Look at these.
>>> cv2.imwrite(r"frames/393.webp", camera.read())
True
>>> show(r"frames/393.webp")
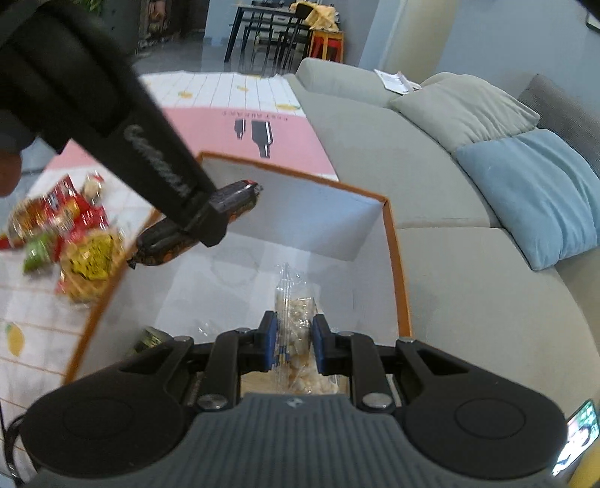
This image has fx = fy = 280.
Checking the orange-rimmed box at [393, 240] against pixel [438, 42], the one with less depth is the orange-rimmed box at [393, 240].
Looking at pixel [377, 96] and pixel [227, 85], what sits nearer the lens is pixel [227, 85].
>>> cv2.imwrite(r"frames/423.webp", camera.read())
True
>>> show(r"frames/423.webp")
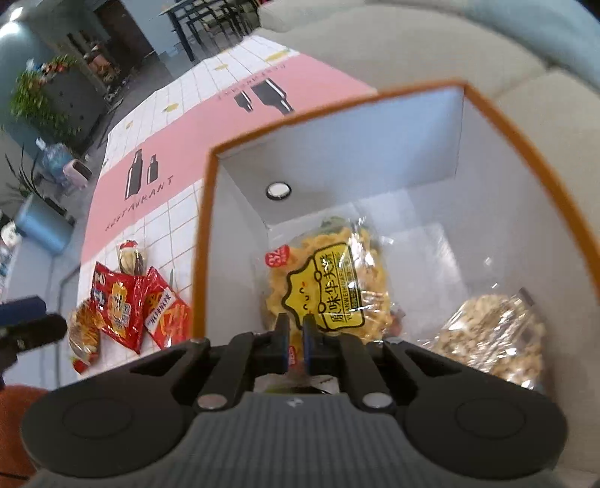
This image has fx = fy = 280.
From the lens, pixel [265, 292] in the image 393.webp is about 13 inches away.
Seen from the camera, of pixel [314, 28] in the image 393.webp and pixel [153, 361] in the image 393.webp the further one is pixel [314, 28] in the image 393.webp.
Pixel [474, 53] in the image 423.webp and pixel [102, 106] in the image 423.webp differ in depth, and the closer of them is pixel [474, 53] in the image 423.webp.
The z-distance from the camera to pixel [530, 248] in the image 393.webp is 18 inches.
